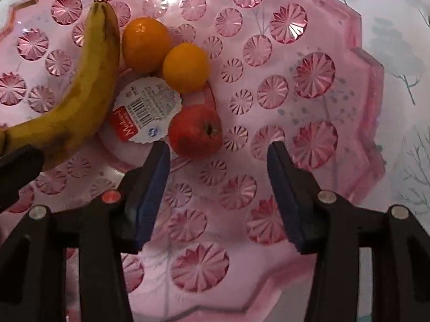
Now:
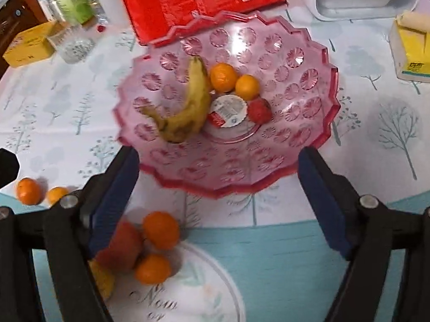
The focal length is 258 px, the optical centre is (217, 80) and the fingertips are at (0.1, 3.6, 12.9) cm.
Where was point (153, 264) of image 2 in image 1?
out of view
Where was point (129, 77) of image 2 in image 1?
out of view
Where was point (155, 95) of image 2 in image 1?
[34, 68]
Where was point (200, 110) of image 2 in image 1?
[88, 108]
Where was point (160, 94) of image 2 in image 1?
[42, 67]
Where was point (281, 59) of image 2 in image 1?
[260, 21]
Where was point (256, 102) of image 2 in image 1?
[198, 100]
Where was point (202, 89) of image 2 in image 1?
[98, 66]
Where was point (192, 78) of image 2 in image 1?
[86, 43]
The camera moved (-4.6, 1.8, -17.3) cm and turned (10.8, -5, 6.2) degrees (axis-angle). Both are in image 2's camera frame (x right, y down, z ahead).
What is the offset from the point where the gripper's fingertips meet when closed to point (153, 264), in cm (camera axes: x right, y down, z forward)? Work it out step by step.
In image 1: out of view, so can't triangulate
Depth: about 20.5 cm
Right of the camera: about -6.5 cm
Down from the camera: about 18.6 cm
Offset = (right, down, depth) - fingertips = (-6.5, 18.6, 20.5) - (0.1, 3.6, 12.9) = (-6.6, 15.0, 7.6) cm
Between the fingers? no
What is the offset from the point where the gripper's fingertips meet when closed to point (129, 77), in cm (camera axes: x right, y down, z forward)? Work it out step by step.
In image 1: out of view, so can't triangulate
Depth: about 33.9 cm
Right of the camera: about -12.2 cm
Down from the camera: about -0.4 cm
Offset = (right, down, depth) - fingertips = (-12.2, -0.4, 33.9) - (0.1, 3.6, 12.9) = (-12.3, -4.0, 21.0) cm
Between the fingers? no
